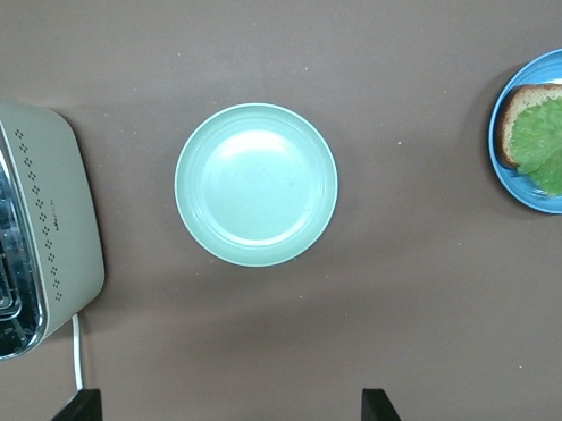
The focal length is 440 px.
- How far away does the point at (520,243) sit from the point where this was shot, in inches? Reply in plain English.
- In this image, the depth of the point at (520,243) is roughly 23.3in.
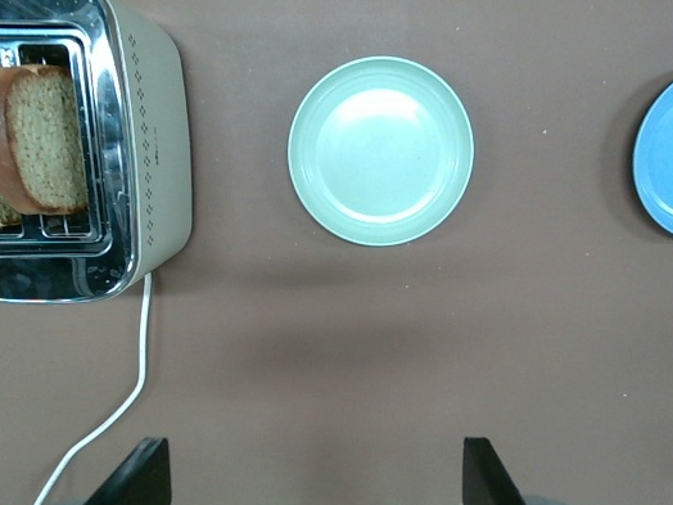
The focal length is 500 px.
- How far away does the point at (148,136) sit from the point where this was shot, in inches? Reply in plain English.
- In this image, the depth of the point at (148,136) is roughly 16.4in.
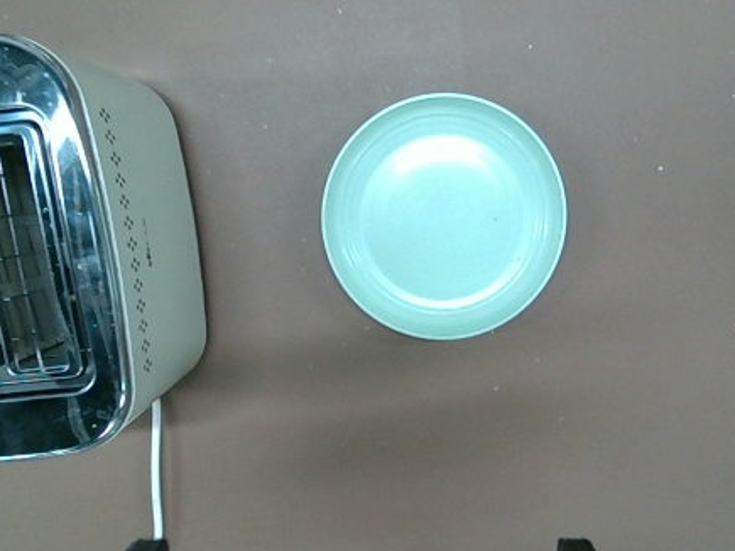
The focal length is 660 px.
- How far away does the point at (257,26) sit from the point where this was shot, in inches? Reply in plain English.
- In this image, the depth of the point at (257,26) is roughly 21.4in.
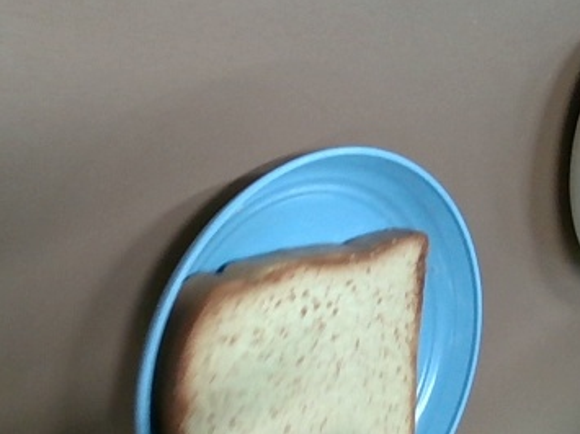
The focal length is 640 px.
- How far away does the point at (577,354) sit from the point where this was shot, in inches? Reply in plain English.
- In this image, the depth of the point at (577,354) is roughly 18.8in.
